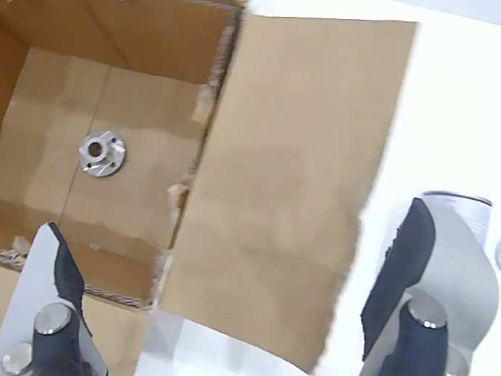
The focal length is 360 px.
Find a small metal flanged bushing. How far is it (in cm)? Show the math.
Location: (103, 150)
Opposite edges: (79, 160), (125, 148)
Span in the image = sqrt((125 - 79)^2 + (160 - 148)^2) = 48 px
Actual span: about 5.6 cm
Distance = focal length * actual span / span in the image = 360 * 5.6 / 48 = 42.0 cm
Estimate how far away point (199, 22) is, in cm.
29.5
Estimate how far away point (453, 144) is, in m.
0.408
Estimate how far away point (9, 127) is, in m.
0.442
